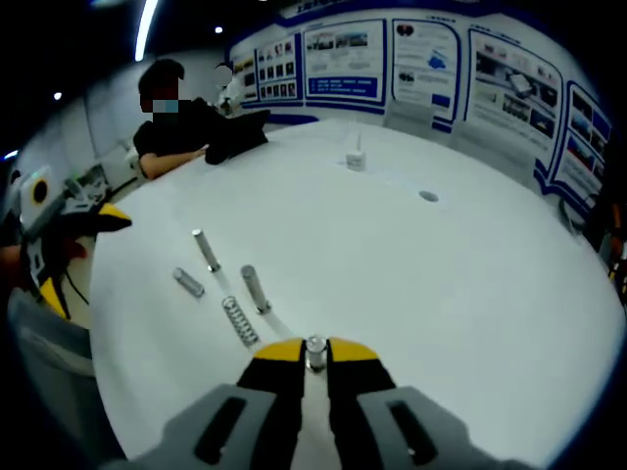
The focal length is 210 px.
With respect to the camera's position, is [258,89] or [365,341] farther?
[258,89]

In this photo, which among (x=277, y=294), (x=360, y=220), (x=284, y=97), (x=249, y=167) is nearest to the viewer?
(x=277, y=294)

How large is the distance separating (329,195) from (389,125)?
1.695 meters

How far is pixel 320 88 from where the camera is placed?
204.6 cm

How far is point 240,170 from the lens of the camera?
0.450 metres

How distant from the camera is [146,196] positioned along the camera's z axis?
407mm

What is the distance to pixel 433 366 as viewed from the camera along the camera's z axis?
136mm

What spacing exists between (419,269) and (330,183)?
0.233 meters

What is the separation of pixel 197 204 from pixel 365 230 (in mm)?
309

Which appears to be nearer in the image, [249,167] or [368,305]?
[368,305]

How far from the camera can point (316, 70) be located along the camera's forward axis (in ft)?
6.210

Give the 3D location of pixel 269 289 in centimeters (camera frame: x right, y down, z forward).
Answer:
(-4.9, 4.9, 20.6)

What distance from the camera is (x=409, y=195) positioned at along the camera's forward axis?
348 mm

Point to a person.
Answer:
(177, 117)

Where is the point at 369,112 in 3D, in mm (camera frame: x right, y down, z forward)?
(571, -1408, 1861)

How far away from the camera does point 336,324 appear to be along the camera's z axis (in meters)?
0.176

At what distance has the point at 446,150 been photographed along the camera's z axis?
0.648 metres

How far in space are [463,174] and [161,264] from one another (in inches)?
28.20
